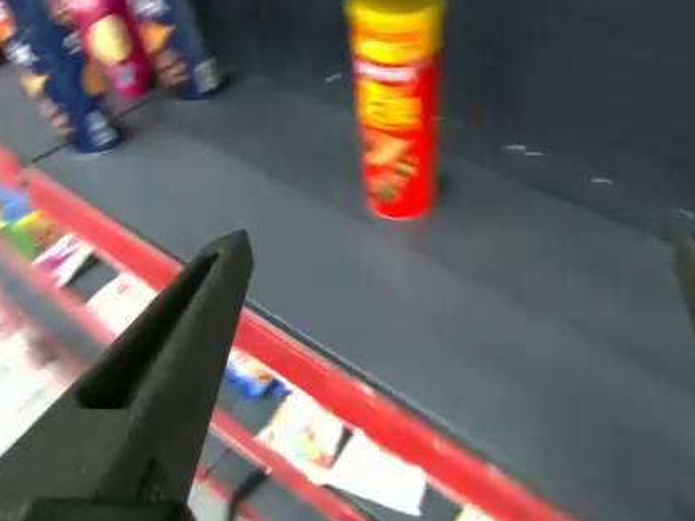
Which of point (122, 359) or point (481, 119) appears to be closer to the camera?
point (122, 359)

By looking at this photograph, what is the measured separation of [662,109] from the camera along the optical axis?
441 millimetres

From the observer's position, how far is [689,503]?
34.2 centimetres

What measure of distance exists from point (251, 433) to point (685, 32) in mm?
767

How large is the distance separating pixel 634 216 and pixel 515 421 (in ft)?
0.85

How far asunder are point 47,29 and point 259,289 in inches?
12.97

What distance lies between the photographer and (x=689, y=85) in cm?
41.6

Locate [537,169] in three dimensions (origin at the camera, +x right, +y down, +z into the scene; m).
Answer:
(0.201, -0.096, 0.560)

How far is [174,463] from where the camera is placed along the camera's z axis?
0.09 metres

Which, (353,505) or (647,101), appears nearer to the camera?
(647,101)

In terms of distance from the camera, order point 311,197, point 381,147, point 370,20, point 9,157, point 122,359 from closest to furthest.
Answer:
point 122,359 → point 370,20 → point 381,147 → point 311,197 → point 9,157

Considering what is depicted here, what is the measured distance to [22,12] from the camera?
0.55 metres

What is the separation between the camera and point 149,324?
0.10 metres

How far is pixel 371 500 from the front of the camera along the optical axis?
0.77m

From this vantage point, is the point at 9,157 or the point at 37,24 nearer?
the point at 37,24

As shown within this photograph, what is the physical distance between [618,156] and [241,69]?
517 millimetres

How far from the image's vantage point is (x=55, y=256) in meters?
1.14

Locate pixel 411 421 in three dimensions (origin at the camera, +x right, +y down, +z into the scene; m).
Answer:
(0.050, 0.123, 0.410)

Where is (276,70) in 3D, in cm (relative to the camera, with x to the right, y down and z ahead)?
(-9.2, -25.6, 76.3)

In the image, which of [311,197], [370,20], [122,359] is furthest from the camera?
[311,197]

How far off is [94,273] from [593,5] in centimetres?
99.0

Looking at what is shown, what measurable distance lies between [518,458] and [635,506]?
8.3 centimetres

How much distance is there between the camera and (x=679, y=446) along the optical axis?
0.37 m
